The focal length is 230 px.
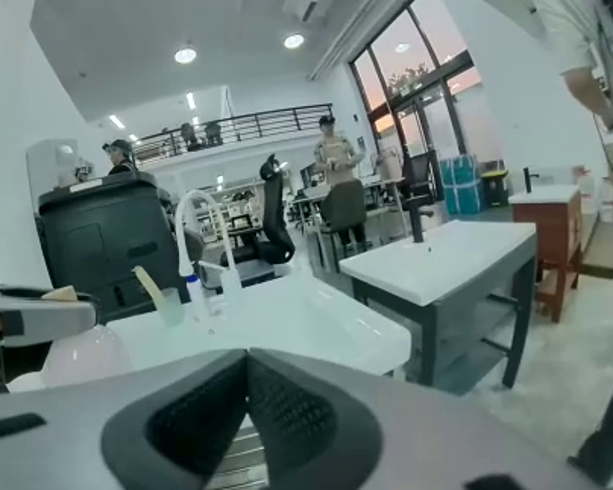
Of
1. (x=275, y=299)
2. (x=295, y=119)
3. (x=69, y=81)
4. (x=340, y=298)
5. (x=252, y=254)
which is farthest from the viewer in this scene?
(x=295, y=119)

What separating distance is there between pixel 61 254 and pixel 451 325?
1270 mm

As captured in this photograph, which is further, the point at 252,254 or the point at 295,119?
the point at 295,119

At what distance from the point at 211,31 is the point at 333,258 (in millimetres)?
5275

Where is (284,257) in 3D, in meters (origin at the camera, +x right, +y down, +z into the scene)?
(-0.160, 0.091, 1.691)

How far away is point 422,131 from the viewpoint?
4.62 meters

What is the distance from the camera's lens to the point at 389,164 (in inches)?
211.96

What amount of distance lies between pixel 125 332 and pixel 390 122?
6287 millimetres

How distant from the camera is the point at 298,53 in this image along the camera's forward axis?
199.72 inches

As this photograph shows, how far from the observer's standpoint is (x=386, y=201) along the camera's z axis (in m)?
2.78

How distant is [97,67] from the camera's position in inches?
110.10

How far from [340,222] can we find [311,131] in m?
5.20

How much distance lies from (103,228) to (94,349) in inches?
30.56

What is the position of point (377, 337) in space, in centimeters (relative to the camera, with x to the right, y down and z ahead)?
(12.5, 15.7, 38.5)

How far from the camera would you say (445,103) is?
3.94 m

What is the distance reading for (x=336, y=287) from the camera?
183.4 cm

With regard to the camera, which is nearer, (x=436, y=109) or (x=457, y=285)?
(x=457, y=285)

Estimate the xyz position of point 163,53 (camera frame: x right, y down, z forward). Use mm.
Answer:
(-2919, -4321, 3417)

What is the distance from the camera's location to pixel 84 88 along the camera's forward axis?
297.4cm

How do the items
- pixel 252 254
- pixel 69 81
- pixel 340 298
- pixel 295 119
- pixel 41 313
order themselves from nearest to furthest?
pixel 41 313 < pixel 340 298 < pixel 252 254 < pixel 69 81 < pixel 295 119

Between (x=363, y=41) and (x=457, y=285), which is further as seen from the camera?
(x=363, y=41)

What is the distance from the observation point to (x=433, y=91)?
4.04 m

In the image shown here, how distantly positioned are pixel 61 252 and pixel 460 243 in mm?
1462
